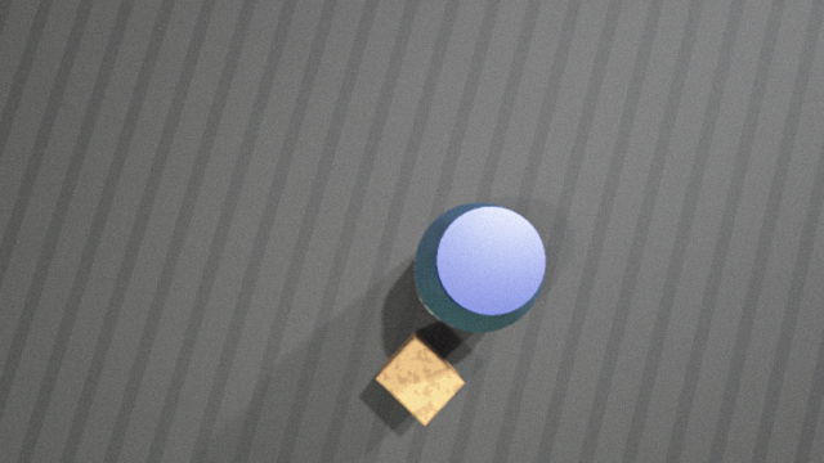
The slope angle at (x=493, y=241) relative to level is 0°.
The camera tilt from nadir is 6°.
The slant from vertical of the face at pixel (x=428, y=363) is 89°.
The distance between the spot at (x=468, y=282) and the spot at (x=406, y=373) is 69 millimeters.
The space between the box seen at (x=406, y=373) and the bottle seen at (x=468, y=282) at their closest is 10 millimeters.
